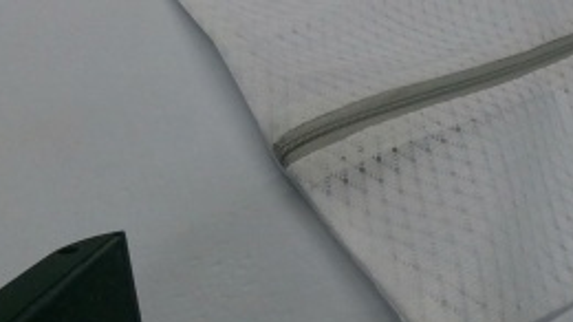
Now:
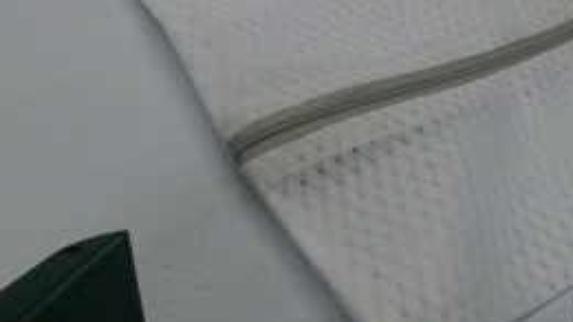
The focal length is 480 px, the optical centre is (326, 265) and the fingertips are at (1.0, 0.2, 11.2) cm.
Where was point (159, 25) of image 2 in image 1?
[208, 39]
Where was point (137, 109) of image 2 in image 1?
[189, 117]
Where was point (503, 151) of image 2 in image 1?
[541, 147]
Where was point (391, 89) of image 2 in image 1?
[428, 91]
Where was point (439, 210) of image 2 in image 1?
[477, 205]
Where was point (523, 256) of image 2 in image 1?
[562, 250]
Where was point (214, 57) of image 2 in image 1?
[259, 67]
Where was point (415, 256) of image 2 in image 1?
[454, 250]
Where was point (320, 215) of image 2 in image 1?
[362, 211]
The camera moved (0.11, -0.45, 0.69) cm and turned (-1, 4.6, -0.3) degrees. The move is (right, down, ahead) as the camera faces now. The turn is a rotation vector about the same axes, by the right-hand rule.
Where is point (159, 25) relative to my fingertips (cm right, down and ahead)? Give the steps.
Same point in image 1: (208, 39)
Lens distortion: small
Corrected for the turn = (208, 39) rotated by (1, -4.6, 0.3) degrees = (166, 22)
Shift in x = 166 - 159 = 7 px, too small to triangulate
Depth ≈ 19.3 cm
Right of the camera = (x - centre x) · depth / focal length = (159 - 326) · 19.3 / 480 = -6.7 cm
Down from the camera = (y - centre y) · depth / focal length = (25 - 265) · 19.3 / 480 = -9.7 cm
Offset = (right, down, depth) - fingertips = (-6.7, -9.7, 19.3) - (1.0, 0.2, 11.2) = (-7.7, -9.9, 8.1) cm
Would closing now pinch that exact spot? no
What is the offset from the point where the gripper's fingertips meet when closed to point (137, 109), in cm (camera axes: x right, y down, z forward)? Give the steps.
Same point in image 1: (189, 117)
Lens distortion: small
Corrected for the turn = (189, 117) rotated by (1, -4.6, 0.3) degrees = (146, 103)
Shift in x = 146 - 137 = 9 px, too small to triangulate
Depth ≈ 17.0 cm
Right of the camera = (x - centre x) · depth / focal length = (137 - 326) · 17.0 / 480 = -6.7 cm
Down from the camera = (y - centre y) · depth / focal length = (109 - 265) · 17.0 / 480 = -5.5 cm
Offset = (right, down, depth) - fingertips = (-6.7, -5.5, 17.0) - (1.0, 0.2, 11.2) = (-7.7, -5.7, 5.8) cm
Would closing now pinch that exact spot? no
